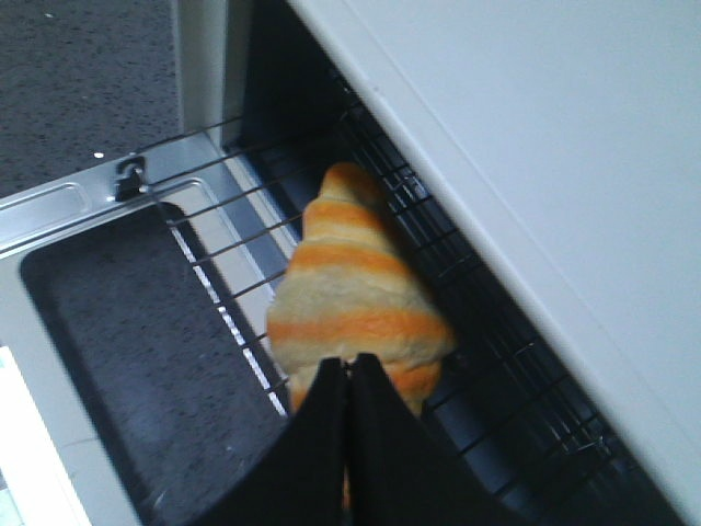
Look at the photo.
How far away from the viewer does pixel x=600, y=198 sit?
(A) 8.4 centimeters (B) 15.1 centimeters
(B) 15.1 centimeters

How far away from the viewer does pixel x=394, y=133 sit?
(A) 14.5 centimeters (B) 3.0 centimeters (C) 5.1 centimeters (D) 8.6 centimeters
(A) 14.5 centimeters

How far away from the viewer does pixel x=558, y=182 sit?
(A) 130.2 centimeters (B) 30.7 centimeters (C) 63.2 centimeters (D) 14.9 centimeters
(D) 14.9 centimeters

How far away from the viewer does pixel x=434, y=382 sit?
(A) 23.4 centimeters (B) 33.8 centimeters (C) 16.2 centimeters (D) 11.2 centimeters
(A) 23.4 centimeters

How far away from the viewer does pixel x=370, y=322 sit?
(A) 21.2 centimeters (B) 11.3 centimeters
(A) 21.2 centimeters

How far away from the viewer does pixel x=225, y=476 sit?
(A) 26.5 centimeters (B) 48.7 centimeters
(A) 26.5 centimeters

